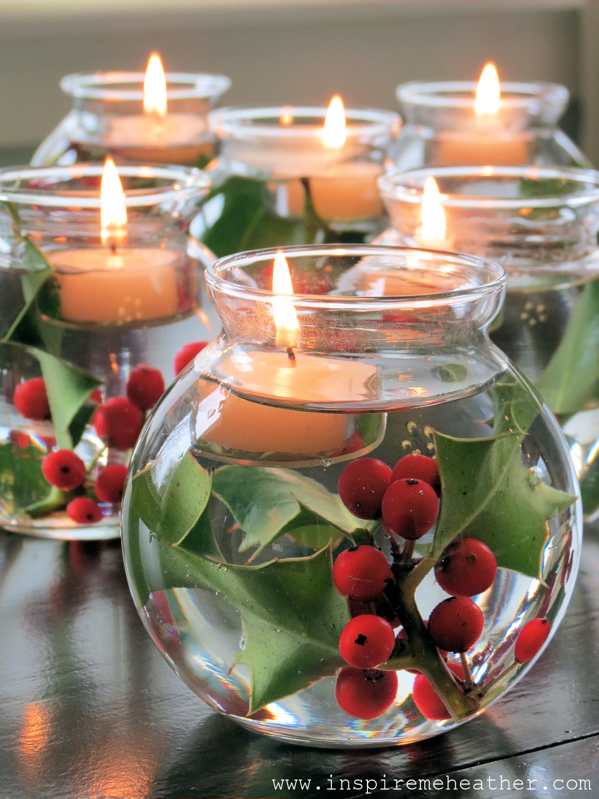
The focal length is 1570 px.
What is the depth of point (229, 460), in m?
0.350
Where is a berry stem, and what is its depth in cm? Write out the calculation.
Location: (427, 649)
Edges: (391, 567), (461, 717)
Span in the image = √((461 - 391)² + (717 - 567)²) = 166 px
Physical span ≈ 3.7 cm
Depth = focal length × physical span / span in the image = 1570 × 3.7 / 166 = 35.0 cm
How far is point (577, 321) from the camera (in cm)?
44.7
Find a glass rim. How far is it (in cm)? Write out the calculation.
Location: (363, 301)
Edges: (204, 272), (506, 279)
Span in the image = √((506 - 204)² + (279 - 272)²) = 302 px
Physical span ≈ 6.9 cm
Depth = focal length × physical span / span in the image = 1570 × 6.9 / 302 = 35.9 cm
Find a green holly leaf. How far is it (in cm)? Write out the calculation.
Location: (282, 620)
Edges: (251, 566), (312, 682)
Span in the image = √((312 - 251)² + (682 - 566)²) = 131 px
Physical span ≈ 2.9 cm
Depth = focal length × physical span / span in the image = 1570 × 2.9 / 131 = 34.8 cm
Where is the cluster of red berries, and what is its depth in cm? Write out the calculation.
Location: (376, 579)
Edges: (400, 462), (424, 716)
Span in the image = √((424 - 400)² + (716 - 462)²) = 255 px
Physical span ≈ 5.6 cm
Depth = focal length × physical span / span in the image = 1570 × 5.6 / 255 = 34.5 cm
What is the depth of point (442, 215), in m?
0.448
